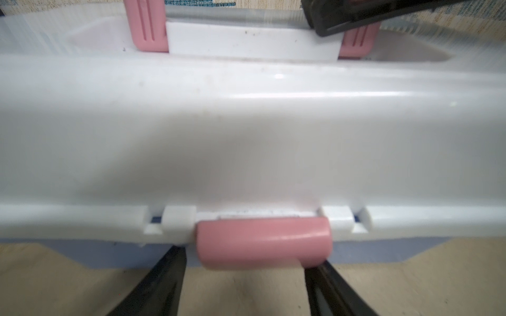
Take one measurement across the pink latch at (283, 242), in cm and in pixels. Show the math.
True span ≈ 4.8 cm
Edges: (196, 244), (332, 242)
Apparent span = √((332 − 196)² + (244 − 242)²) = 136 px
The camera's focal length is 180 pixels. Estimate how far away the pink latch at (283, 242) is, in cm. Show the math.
Depth = focal length × true span ÷ apparent span = 180 × 4.8 ÷ 136 = 6.4 cm
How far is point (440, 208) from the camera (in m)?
0.072
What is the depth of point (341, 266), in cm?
13.0
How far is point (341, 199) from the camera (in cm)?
6.8
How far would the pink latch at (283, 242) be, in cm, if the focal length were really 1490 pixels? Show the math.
Depth = focal length × true span ÷ apparent span = 1490 × 4.8 ÷ 136 = 52.6 cm
